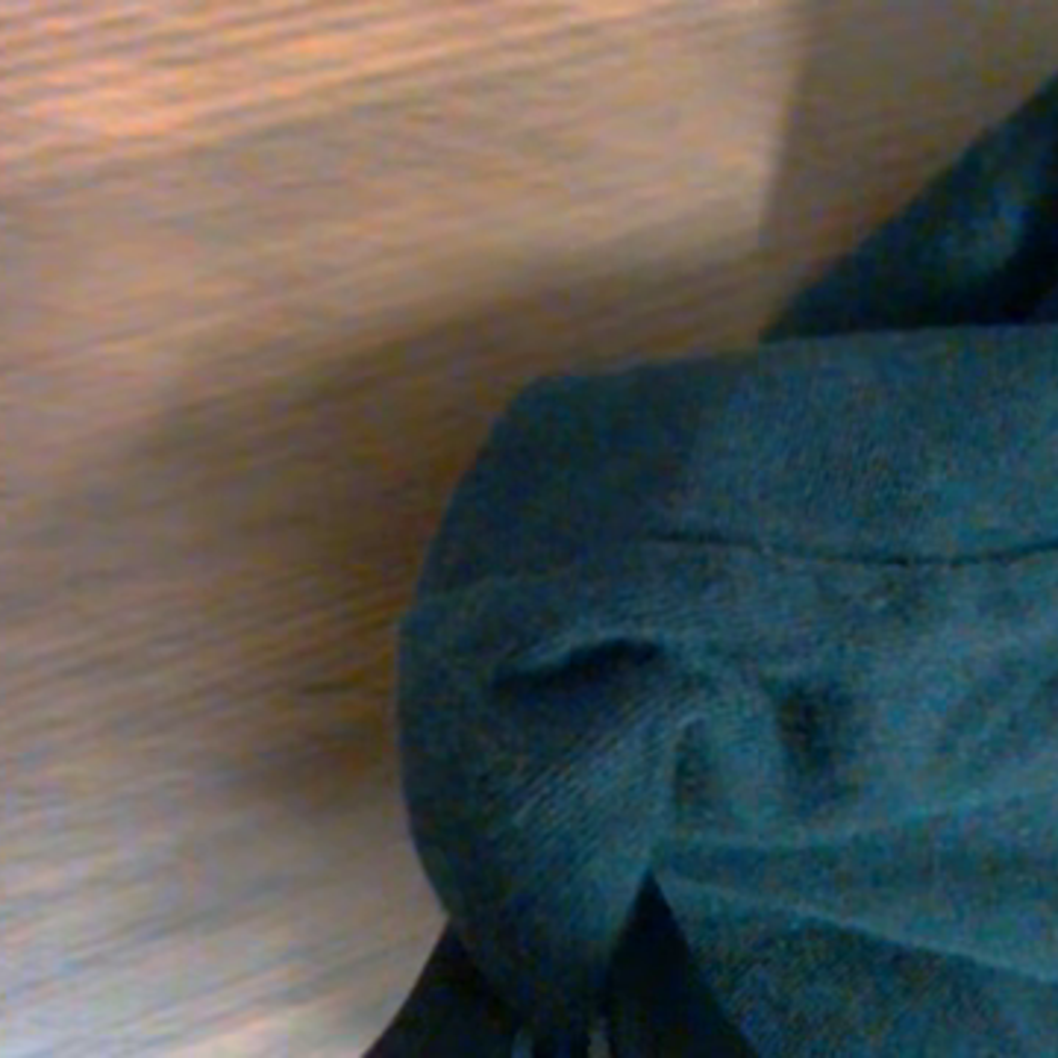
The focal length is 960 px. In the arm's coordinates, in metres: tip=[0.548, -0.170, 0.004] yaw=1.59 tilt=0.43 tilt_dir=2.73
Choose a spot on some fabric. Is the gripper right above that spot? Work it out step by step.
Fabric: pixel (959, 642)
Where the gripper would land: (545, 826)
Offset right in the picture ≈ 0.049 m
Offset up in the picture ≈ 0.019 m
Picture right, in the arm's axes = (cos(yaw), sin(yaw)) = (cos(1.59), sin(1.59)) = (-0.019, 1.000)
Picture up, in the arm's axes = (-sin(yaw), cos(yaw)) = (-1.000, -0.019)
Move = offset right × picture right + offset up × picture up = 0.049 × (-0.019, 1.000) + 0.019 × (-1.000, -0.019) = (-0.020, 0.049) m
Goal = tip + move = (0.548, -0.170) + (-0.020, 0.049) = (0.528, -0.121) m
Length of the move = √((-0.020)² + 0.049²) = 0.053 m
Lined up (within 0.02 m)? 0.053 ≥ 0.02, so no
